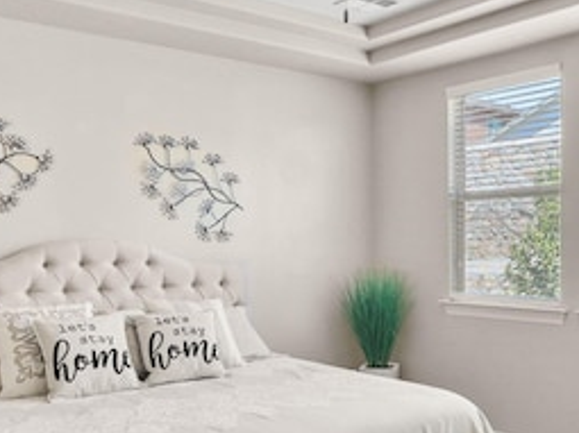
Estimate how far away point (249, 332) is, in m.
4.273
